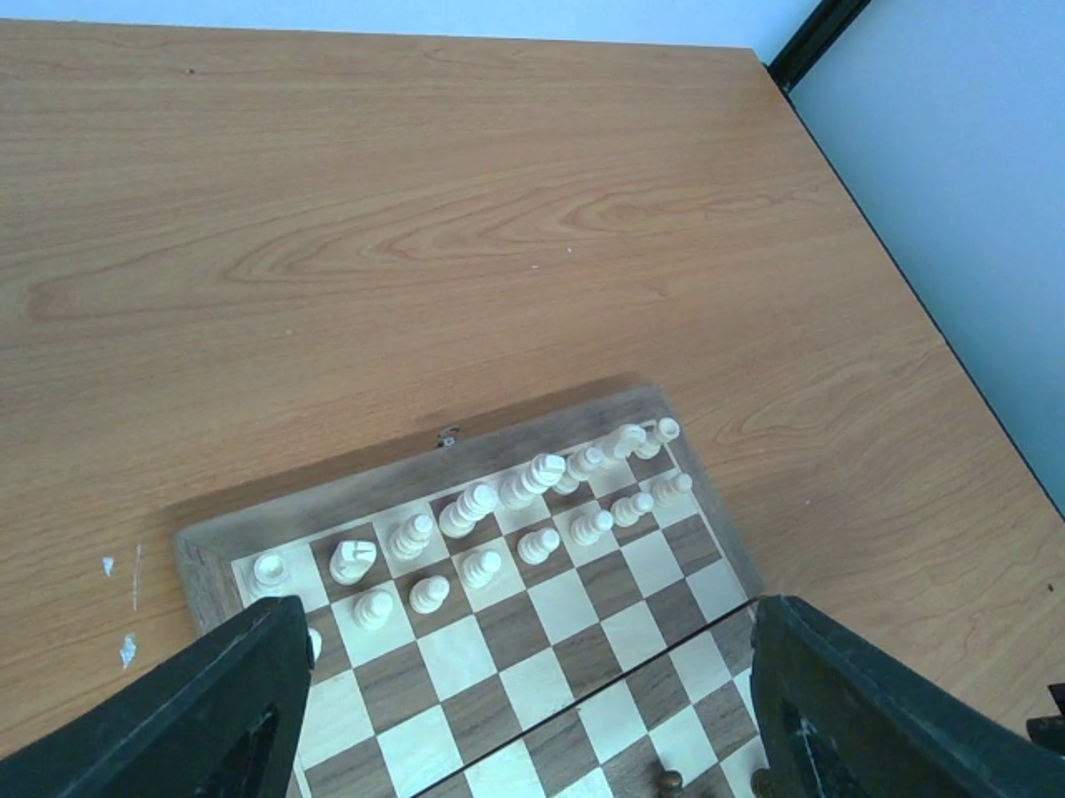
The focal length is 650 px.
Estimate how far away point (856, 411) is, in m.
0.523
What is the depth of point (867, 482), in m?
0.493
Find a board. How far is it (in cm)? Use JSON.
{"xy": [411, 699], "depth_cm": 28.9}
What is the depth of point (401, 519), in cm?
32.3
